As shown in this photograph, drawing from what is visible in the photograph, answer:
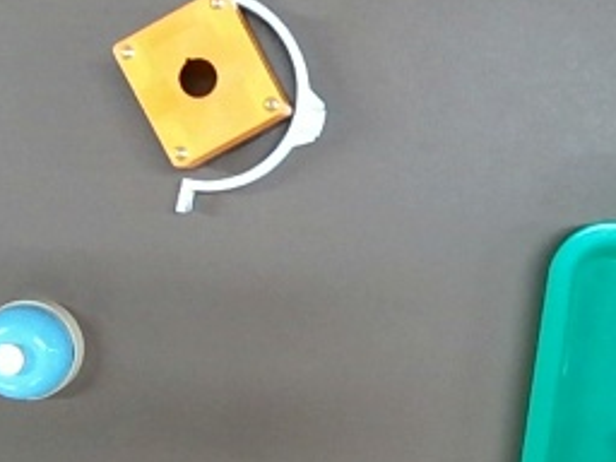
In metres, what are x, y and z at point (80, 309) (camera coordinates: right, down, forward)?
(-0.144, 0.050, 0.605)

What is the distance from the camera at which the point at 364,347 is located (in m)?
0.585

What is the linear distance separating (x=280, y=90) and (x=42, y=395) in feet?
0.790

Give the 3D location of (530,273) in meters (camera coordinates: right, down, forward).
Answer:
(0.139, 0.026, 0.571)

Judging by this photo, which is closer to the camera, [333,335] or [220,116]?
[220,116]

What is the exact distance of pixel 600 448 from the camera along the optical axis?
57.1 cm

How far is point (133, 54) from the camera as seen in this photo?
1.727 ft

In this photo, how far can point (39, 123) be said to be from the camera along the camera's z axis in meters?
0.600

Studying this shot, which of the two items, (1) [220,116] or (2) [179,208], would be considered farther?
(2) [179,208]

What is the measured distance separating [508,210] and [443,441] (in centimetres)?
15.1

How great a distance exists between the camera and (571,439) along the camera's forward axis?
22.52 inches

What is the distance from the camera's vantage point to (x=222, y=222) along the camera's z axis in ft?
1.938

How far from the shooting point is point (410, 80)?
1.876ft

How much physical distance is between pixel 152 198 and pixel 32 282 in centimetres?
9.6

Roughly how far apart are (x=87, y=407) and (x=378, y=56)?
29.0cm

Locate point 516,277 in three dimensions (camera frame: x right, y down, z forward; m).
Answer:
(0.130, 0.029, 0.572)

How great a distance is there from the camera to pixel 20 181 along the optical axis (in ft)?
1.982

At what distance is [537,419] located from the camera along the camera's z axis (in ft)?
1.798

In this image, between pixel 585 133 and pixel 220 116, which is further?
pixel 585 133

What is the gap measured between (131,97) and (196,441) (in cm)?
22.2

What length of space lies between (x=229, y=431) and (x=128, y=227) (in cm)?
14.5
